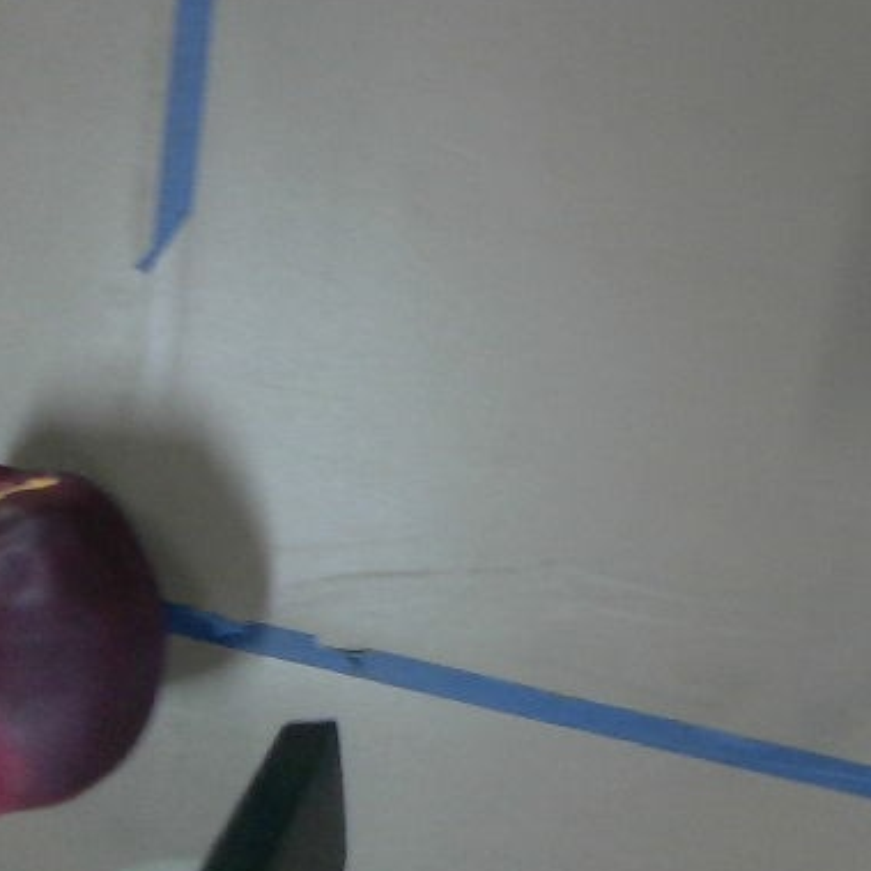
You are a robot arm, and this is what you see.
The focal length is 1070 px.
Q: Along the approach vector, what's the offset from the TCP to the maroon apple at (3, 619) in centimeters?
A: 10.6
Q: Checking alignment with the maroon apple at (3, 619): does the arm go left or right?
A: left
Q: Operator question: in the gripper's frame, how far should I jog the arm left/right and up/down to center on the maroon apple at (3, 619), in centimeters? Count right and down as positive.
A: -15.8, 2.1
